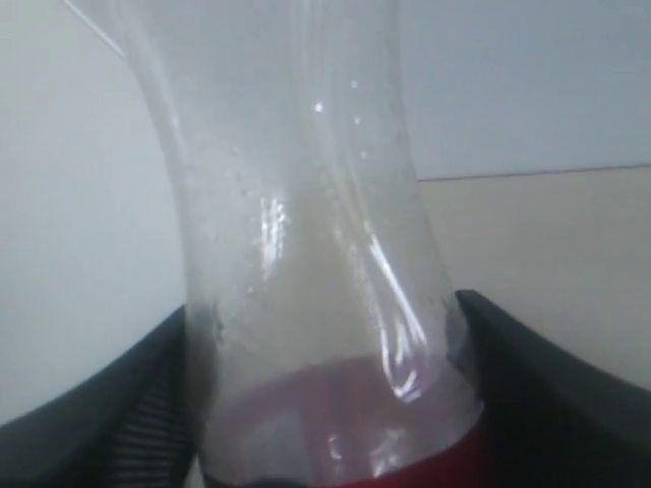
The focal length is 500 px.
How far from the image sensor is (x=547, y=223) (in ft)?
1.697

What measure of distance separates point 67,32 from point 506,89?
42.4 cm

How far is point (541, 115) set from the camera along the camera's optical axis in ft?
1.479

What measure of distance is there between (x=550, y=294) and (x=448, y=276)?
0.099 m

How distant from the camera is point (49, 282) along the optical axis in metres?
0.722

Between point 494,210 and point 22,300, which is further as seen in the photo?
point 22,300

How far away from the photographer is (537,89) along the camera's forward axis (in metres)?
0.424

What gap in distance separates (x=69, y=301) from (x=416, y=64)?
578mm

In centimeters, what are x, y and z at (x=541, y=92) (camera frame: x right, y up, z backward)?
(18.4, 10.9, -42.5)

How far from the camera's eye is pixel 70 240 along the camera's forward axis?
2.233ft

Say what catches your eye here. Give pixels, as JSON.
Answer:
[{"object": "red-labelled bottle", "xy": [305, 254]}]

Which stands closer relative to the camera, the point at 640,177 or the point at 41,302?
the point at 640,177

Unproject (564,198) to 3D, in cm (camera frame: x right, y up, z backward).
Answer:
(24.9, 2.3, -52.2)

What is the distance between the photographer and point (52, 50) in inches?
20.48

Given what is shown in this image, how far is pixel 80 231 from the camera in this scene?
677mm

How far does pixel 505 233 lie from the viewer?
1.741 feet

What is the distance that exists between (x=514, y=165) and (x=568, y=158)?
0.169 feet

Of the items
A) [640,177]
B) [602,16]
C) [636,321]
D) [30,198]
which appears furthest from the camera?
[30,198]
